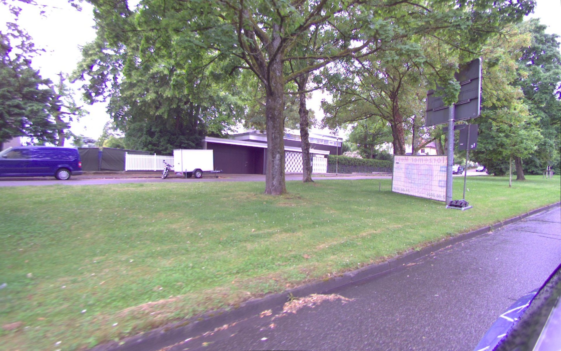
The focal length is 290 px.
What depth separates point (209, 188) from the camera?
39.3ft

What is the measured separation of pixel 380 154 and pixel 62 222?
56.8 meters

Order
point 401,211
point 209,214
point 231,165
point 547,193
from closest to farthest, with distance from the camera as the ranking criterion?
point 209,214
point 401,211
point 547,193
point 231,165

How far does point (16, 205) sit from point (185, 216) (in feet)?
14.3

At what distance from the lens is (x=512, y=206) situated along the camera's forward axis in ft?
35.2

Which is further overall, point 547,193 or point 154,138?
point 154,138

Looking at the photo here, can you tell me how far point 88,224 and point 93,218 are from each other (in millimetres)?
502

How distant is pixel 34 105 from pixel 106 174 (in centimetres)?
585

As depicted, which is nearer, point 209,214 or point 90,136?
point 209,214

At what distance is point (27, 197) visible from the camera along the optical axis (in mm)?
8335

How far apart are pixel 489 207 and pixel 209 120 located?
98.4 ft

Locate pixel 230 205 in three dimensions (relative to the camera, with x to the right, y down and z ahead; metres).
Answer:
(-1.35, 0.93, 8.39)

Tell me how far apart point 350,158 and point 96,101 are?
108 feet

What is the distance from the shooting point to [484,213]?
29.8 feet

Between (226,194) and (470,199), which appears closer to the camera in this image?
(226,194)

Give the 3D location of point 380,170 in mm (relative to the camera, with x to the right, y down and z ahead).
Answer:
(18184, -373, 50761)

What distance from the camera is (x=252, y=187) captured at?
44.0 feet

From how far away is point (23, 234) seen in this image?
5128 mm

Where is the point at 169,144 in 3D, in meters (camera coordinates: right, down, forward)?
(-9.05, -2.21, 24.42)

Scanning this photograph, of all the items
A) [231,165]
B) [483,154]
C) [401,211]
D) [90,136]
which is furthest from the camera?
[90,136]

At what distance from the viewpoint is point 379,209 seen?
9.19m

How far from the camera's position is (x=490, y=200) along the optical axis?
480 inches

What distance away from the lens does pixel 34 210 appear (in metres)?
6.79
